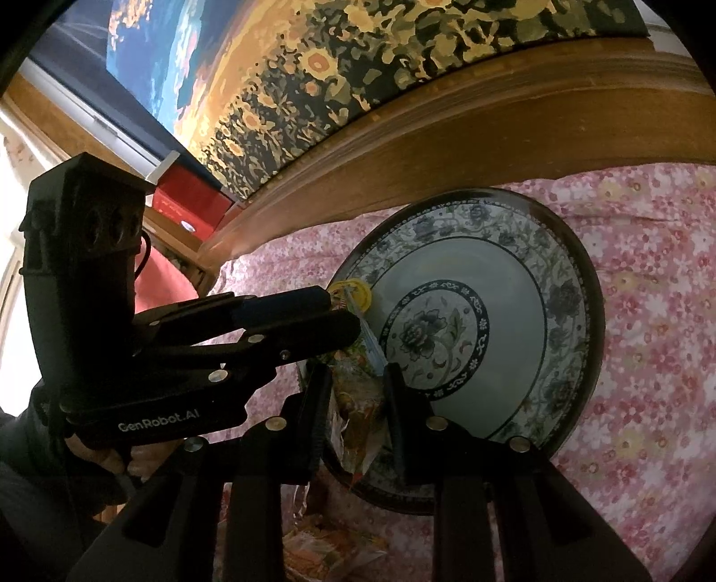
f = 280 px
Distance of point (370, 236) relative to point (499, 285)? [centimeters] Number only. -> 10.3
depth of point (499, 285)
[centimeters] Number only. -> 12.1
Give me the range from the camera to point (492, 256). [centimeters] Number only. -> 13.0
